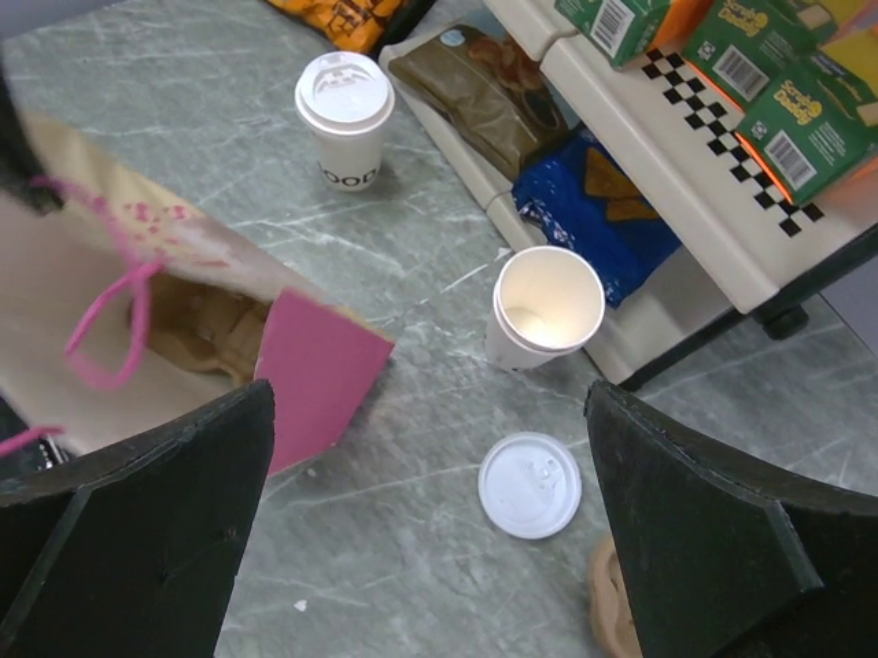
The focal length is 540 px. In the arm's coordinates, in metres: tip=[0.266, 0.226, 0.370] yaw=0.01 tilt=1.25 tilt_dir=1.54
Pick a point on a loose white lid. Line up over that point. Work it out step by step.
Loose white lid: pixel (530, 484)
Where the gripper would land: (396, 492)
Error right in the image: about 0.122 m
Error up in the image: about 0.008 m
Image right, in the arm's axes = (cos(yaw), sin(yaw)) = (cos(0.01), sin(0.01)) = (1.000, 0.010)
Image up, in the arm's axes = (-sin(yaw), cos(yaw)) = (-0.010, 1.000)
Move = error right * image right + error up * image up = 0.122 * (1.000, 0.010) + 0.008 * (-0.010, 1.000) = (0.122, 0.009) m
Target = tip + move = (0.266, 0.226) + (0.122, 0.009) = (0.388, 0.235) m
Length of the move = sqrt(0.122^2 + 0.009^2) = 0.122 m
Lined up already (within 0.02 m)? 0.122 >= 0.02, so no
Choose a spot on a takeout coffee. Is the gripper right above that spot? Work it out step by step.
Takeout coffee: pixel (346, 114)
Where the gripper would land: (396, 492)
Error right in the image: about -0.059 m
Error up in the image: about 0.309 m
Image right, in the arm's axes = (cos(yaw), sin(yaw)) = (cos(0.01), sin(0.01)) = (1.000, 0.010)
Image up, in the arm's axes = (-sin(yaw), cos(yaw)) = (-0.010, 1.000)
Move = error right * image right + error up * image up = -0.059 * (1.000, 0.010) + 0.309 * (-0.010, 1.000) = (-0.062, 0.308) m
Target = tip + move = (0.266, 0.226) + (-0.062, 0.308) = (0.204, 0.534) m
Length of the move = sqrt((-0.062)^2 + 0.308^2) = 0.314 m
Lined up (within 0.02 m)? 0.314 >= 0.02, so no
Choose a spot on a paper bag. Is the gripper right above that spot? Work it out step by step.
Paper bag: pixel (206, 309)
Where the gripper would land: (396, 492)
Error right in the image: about -0.185 m
Error up in the image: about 0.163 m
Image right, in the arm's axes = (cos(yaw), sin(yaw)) = (cos(0.01), sin(0.01)) = (1.000, 0.010)
Image up, in the arm's axes = (-sin(yaw), cos(yaw)) = (-0.010, 1.000)
Move = error right * image right + error up * image up = -0.185 * (1.000, 0.010) + 0.163 * (-0.010, 1.000) = (-0.187, 0.161) m
Target = tip + move = (0.266, 0.226) + (-0.187, 0.161) = (0.079, 0.387) m
Length of the move = sqrt((-0.187)^2 + 0.161^2) = 0.247 m
Lined up (within 0.02 m)? 0.247 >= 0.02, so no
